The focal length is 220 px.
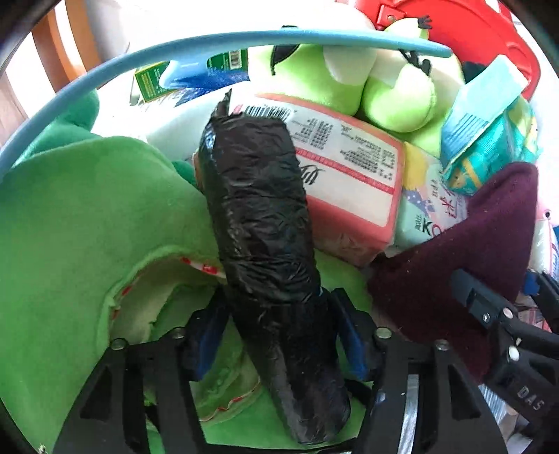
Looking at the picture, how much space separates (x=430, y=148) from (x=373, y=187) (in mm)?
63

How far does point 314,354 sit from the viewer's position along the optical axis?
2.82 inches

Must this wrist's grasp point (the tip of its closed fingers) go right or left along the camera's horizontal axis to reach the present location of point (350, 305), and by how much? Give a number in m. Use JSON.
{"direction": "right", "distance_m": 0.032}

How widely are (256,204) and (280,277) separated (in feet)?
0.080

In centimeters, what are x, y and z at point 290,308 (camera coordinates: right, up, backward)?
(0.4, -2.5, -7.0)

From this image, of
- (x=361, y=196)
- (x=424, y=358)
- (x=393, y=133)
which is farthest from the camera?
(x=393, y=133)

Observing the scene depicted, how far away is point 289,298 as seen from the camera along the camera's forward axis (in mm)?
70

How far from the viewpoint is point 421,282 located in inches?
3.40

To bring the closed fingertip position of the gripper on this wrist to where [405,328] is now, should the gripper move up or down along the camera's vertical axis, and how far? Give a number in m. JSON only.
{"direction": "down", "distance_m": 0.021}

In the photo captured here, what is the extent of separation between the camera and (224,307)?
88 millimetres

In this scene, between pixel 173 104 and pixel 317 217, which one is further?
pixel 173 104

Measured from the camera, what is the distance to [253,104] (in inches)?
4.41

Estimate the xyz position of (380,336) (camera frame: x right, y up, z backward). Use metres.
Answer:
(0.037, -0.036, -0.065)

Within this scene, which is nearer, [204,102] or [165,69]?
[204,102]

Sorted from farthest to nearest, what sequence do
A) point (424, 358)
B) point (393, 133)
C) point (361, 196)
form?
point (393, 133) > point (361, 196) > point (424, 358)

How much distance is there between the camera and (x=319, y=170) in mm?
97

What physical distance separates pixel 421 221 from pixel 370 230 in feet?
0.117

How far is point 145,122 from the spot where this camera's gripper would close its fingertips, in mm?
230

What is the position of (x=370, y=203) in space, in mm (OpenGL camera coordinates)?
(43, 15, -93)

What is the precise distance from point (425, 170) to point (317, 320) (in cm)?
10.8

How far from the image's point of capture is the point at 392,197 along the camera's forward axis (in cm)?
9.5

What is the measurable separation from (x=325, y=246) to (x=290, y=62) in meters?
0.111

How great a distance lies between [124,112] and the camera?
197mm

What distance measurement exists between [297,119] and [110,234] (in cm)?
10.8

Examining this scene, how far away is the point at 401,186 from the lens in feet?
0.326

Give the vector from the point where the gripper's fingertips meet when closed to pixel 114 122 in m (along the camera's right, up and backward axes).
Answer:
(-0.215, 0.185, -0.059)

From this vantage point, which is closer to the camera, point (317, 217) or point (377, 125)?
point (317, 217)
